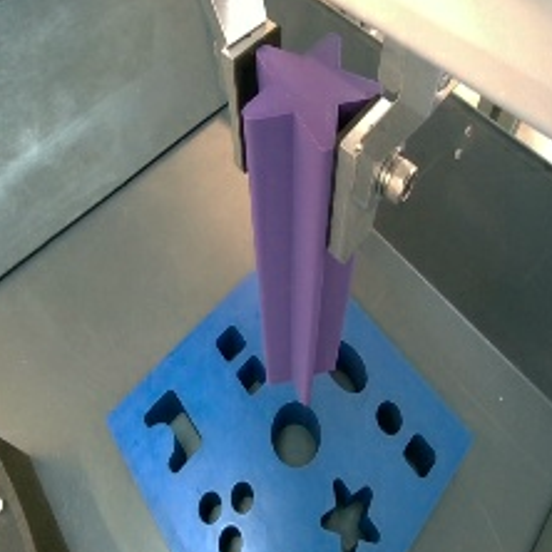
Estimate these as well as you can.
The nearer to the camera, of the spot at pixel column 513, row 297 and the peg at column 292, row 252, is the peg at column 292, row 252.
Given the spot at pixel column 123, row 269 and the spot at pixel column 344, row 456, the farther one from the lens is the spot at pixel column 123, row 269.
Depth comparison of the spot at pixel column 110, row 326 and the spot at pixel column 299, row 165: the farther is the spot at pixel column 110, row 326.
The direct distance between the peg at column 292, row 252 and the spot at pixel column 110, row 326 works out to 13 in.
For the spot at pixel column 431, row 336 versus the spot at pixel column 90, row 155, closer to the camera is the spot at pixel column 431, row 336.
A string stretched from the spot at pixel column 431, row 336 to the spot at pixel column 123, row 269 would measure 14 in.
